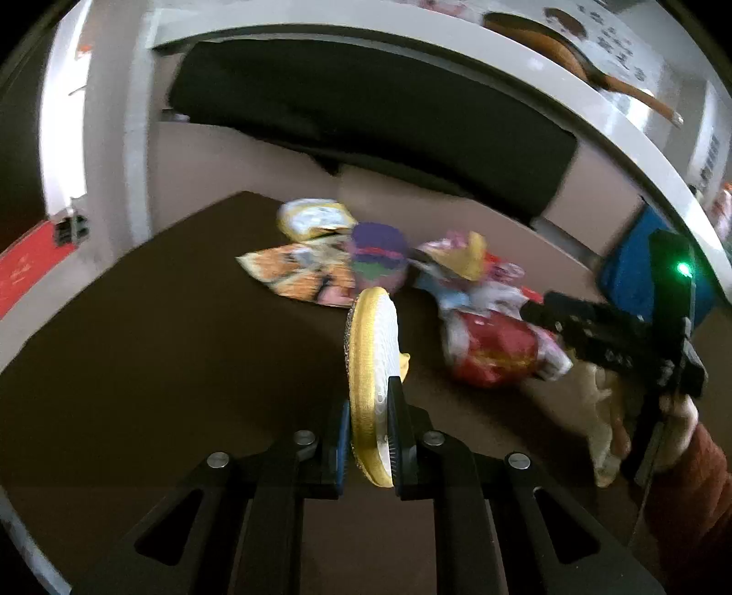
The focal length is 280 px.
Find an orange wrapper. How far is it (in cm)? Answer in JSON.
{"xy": [297, 273], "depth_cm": 25.4}
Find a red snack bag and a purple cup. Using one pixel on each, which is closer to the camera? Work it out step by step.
Red snack bag: pixel (494, 348), depth ≈ 23.4 cm
Purple cup: pixel (378, 259), depth ≈ 27.8 cm
Compare the depths: 23.4 < 27.8
Answer: red snack bag
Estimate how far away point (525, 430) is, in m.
0.224
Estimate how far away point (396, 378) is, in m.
0.115
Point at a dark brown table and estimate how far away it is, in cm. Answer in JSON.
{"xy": [160, 344], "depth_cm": 17.9}
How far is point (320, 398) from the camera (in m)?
0.197
